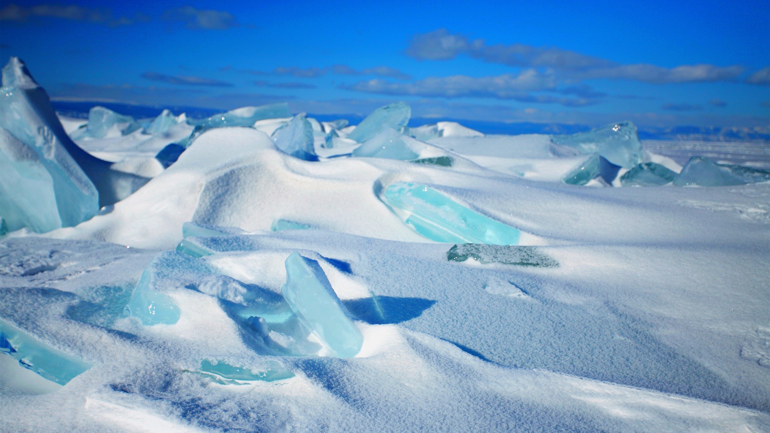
camera range to the jagged ice shard near (445, 217) (feet)	9.1
